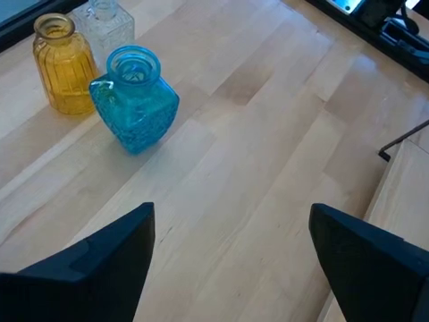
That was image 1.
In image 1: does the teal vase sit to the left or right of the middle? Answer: left
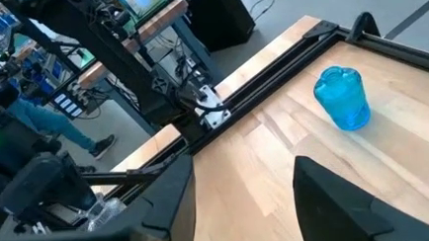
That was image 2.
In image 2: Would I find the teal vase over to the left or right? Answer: right
